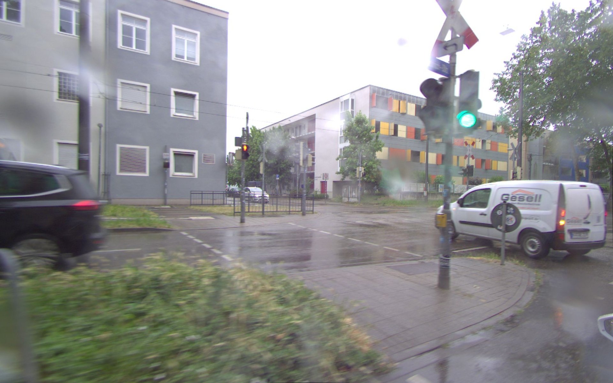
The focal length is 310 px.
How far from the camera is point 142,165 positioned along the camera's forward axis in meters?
20.0

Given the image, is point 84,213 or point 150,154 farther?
point 150,154

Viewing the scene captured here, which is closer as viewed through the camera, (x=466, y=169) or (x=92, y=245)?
(x=92, y=245)

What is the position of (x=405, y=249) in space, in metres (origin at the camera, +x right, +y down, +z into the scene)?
(2.35, 1.30, 7.61)

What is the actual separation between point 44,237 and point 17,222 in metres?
0.38

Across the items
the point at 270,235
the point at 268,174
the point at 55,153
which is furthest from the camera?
the point at 268,174

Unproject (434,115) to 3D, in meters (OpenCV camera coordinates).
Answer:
(1.88, -1.13, 4.72)

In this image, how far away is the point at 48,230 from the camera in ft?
15.0

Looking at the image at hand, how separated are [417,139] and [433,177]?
18.5ft

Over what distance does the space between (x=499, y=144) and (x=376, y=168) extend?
28.8m

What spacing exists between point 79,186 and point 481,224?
30.4 ft

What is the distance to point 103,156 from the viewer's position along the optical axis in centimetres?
1885

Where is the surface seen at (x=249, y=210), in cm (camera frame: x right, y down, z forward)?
(-289, 77, 1523)

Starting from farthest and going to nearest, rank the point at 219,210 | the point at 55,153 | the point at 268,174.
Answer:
the point at 268,174 → the point at 55,153 → the point at 219,210

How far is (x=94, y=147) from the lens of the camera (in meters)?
18.6

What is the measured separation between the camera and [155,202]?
66.6 feet

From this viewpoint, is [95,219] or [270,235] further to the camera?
[270,235]

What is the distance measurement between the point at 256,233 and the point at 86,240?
14.9ft

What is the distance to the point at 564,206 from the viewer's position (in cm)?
688

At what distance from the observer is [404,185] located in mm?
31765

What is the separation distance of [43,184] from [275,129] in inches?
1619

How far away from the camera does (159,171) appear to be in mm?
20419

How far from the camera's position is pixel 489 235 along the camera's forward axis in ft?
28.0
